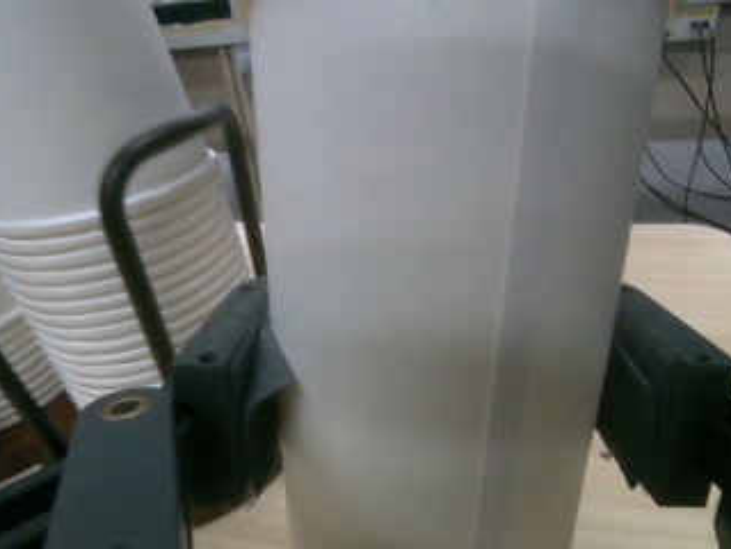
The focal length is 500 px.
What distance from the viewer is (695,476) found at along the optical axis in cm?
6.9

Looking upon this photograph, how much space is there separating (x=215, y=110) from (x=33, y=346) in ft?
0.45

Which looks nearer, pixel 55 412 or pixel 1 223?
pixel 1 223

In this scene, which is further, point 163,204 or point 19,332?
point 19,332

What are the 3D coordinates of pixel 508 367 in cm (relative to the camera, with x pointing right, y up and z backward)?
(1.9, -1.2, -6.4)

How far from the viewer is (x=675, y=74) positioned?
1.28 metres

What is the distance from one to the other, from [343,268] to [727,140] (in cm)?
161.8

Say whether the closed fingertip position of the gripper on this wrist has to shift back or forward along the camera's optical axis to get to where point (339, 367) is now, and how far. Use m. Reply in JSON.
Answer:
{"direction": "back", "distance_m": 0.044}

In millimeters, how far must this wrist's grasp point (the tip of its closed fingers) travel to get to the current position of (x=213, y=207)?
91

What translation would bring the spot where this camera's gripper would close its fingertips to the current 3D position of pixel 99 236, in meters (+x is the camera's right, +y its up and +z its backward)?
(-0.087, 0.017, -0.028)

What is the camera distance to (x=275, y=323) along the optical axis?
0.257ft

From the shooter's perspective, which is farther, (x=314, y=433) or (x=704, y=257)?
(x=704, y=257)

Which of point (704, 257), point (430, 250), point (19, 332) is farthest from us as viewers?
point (704, 257)

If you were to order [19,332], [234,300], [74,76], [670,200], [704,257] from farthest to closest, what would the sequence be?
[670,200] → [704,257] → [19,332] → [74,76] → [234,300]

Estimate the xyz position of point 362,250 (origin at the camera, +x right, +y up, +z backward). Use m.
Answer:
(0.000, 0.003, -0.062)

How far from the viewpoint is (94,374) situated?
16.3cm

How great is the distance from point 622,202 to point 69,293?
5.78 inches

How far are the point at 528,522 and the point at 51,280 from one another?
0.459 feet

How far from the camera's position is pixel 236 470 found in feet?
0.23

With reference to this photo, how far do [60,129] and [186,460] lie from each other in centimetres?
10.6

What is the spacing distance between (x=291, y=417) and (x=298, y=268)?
0.082 ft

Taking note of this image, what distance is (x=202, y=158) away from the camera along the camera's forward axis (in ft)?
0.54

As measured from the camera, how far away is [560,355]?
65mm

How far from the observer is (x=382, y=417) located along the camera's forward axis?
0.223 feet

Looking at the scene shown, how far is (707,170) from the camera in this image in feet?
4.55

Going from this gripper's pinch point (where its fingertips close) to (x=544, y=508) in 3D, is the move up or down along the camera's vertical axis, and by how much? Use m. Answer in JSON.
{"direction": "down", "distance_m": 0.029}

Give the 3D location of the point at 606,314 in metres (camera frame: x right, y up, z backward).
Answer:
(0.034, -0.006, -0.069)
